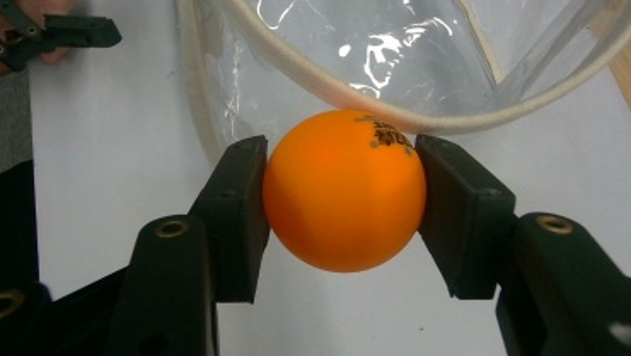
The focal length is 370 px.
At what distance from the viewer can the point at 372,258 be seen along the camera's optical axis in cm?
9.0

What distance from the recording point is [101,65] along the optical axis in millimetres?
336

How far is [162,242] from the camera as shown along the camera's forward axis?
6.9cm

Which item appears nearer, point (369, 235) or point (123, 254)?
point (369, 235)

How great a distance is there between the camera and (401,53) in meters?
0.32

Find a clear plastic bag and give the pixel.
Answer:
[398,46]

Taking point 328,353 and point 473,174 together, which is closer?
point 473,174

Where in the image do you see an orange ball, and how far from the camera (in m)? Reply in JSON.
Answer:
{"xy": [345, 191], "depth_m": 0.085}

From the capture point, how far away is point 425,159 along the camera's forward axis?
0.317 feet

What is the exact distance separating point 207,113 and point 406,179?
5.36 inches

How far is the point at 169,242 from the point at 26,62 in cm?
26.7

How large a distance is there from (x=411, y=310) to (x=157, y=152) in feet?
0.79

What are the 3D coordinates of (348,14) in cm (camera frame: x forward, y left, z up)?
(33.0, -3.0, 14.7)

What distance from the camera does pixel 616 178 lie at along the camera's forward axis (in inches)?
11.32

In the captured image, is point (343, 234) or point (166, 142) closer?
point (343, 234)

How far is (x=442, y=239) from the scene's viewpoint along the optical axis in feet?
0.29

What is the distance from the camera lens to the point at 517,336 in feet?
0.23

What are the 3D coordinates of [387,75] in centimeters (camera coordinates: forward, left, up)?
(31.6, -6.2, 8.7)
